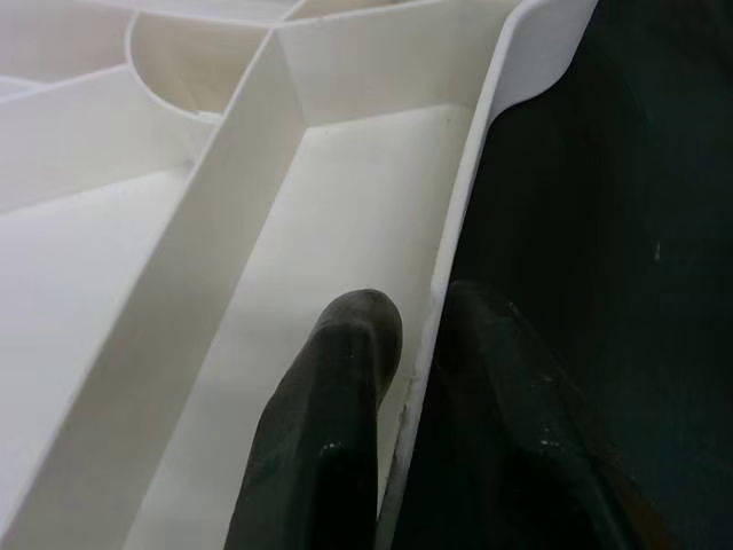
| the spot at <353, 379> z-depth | 6.5 centimeters. |
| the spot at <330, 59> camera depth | 16.4 centimeters. |
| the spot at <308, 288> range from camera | 14.5 centimeters. |
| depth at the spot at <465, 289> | 8.4 centimeters. |
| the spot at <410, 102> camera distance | 16.8 centimeters. |
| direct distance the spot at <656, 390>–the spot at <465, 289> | 6.3 centimeters. |
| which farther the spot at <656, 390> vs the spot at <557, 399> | The spot at <656, 390>. |
